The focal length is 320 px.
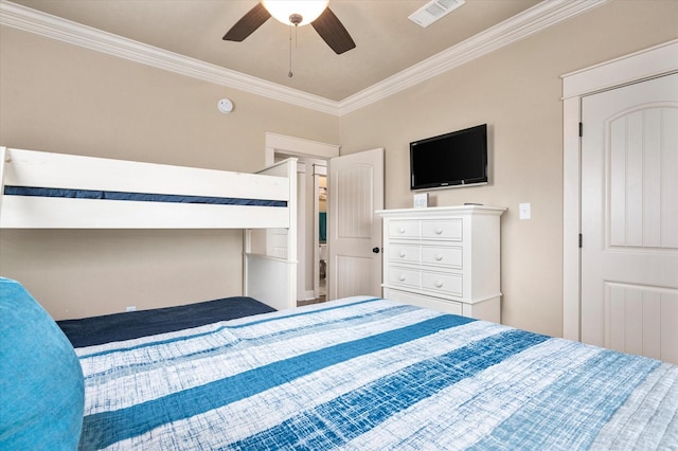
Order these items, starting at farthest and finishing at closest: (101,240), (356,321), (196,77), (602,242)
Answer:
(196,77) → (101,240) → (602,242) → (356,321)

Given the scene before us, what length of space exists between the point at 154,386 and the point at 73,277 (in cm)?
231

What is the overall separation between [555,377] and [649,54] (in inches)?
83.7

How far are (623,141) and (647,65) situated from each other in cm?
44

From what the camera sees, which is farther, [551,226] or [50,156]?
[551,226]

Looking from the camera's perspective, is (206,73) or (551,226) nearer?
(551,226)

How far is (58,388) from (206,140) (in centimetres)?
300

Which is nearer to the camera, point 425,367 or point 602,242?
point 425,367

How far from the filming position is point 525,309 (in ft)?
7.72

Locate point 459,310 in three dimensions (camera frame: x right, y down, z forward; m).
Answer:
(0.87, 0.62, 2.29)

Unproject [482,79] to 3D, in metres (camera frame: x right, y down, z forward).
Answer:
(1.20, -1.21, 2.63)

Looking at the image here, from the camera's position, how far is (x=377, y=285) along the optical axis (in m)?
3.35

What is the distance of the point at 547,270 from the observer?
88.4 inches

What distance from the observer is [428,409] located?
68cm

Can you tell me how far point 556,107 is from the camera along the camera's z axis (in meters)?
2.21

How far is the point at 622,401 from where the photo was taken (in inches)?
27.5

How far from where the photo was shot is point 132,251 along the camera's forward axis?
8.80 ft

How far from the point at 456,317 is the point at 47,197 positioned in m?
2.12

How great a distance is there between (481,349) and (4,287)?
1132 mm

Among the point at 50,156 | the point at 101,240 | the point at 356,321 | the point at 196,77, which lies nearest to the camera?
the point at 356,321

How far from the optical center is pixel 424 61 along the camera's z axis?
117 inches

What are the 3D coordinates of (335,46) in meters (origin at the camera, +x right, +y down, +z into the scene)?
(-0.02, -1.18, 2.07)

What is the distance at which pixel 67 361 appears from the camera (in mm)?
464
